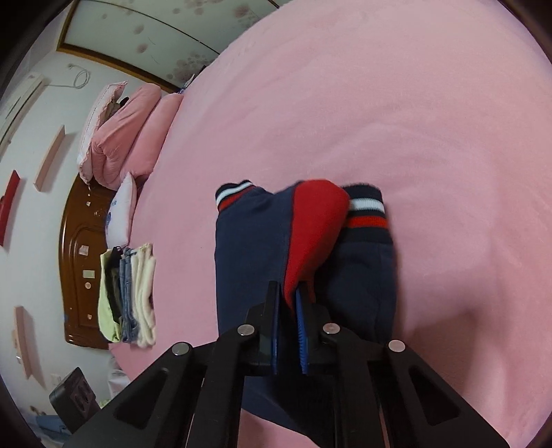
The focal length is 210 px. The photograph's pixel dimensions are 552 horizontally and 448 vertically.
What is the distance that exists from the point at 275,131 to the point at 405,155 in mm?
170

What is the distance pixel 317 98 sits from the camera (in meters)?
0.226

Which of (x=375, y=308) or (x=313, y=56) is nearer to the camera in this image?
(x=375, y=308)

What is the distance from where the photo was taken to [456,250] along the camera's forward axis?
0.106m

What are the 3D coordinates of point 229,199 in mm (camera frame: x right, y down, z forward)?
(-46, -34, 183)

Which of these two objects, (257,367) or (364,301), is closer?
(257,367)

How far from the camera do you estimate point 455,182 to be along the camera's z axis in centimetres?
11.5

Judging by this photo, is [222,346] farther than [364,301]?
No

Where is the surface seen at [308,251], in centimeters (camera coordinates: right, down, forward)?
(1.5, 0.7, 11.4)

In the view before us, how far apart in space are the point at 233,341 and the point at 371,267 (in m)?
0.084

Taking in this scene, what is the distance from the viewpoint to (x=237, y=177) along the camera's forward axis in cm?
27.3

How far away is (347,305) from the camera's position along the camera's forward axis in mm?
111

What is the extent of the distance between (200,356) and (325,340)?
0.156 feet

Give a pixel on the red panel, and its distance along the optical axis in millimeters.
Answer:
(317,234), 115 millimeters

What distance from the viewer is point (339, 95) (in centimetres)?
20.5

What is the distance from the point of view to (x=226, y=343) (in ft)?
0.226

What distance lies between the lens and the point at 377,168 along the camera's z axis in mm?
160

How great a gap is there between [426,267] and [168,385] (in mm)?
151
